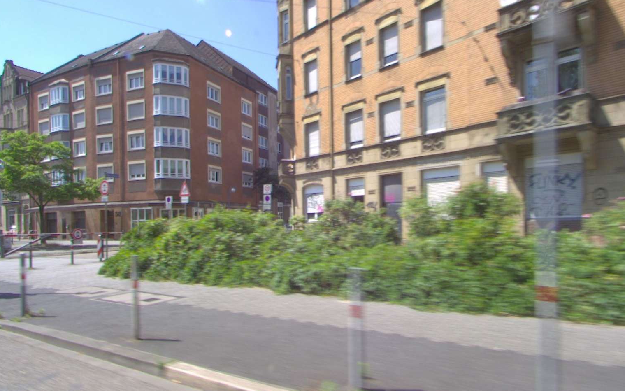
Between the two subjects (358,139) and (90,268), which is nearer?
(90,268)

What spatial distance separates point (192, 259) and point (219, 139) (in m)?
34.5

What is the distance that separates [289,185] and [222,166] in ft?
67.8

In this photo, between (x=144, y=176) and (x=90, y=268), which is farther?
(x=144, y=176)

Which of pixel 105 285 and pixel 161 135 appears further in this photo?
pixel 161 135

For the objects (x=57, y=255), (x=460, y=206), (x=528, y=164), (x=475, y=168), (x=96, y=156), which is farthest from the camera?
(x=96, y=156)

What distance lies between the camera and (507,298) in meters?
5.85

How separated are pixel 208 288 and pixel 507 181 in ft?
36.8

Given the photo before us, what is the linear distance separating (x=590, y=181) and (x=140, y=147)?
1419 inches

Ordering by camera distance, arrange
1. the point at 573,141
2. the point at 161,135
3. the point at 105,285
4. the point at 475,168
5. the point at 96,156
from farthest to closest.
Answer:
the point at 96,156
the point at 161,135
the point at 475,168
the point at 573,141
the point at 105,285

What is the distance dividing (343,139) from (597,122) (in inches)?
452

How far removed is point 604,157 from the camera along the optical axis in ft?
39.9

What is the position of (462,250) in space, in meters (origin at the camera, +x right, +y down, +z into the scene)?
(2.61, 0.92, 6.86)

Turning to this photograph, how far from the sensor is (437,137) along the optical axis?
55.4 ft

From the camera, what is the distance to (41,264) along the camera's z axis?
15665 millimetres

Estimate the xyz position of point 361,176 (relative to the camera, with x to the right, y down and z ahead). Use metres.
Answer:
(2.44, -0.89, 20.16)

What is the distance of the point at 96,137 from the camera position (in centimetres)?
4072

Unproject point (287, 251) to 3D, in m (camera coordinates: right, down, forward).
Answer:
(-0.60, 1.30, 9.78)

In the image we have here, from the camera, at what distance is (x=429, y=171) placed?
1725 cm

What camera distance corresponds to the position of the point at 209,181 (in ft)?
134

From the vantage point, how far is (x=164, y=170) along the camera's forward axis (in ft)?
121

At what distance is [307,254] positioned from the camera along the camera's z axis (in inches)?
336

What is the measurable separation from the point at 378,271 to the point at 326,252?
1.87 metres
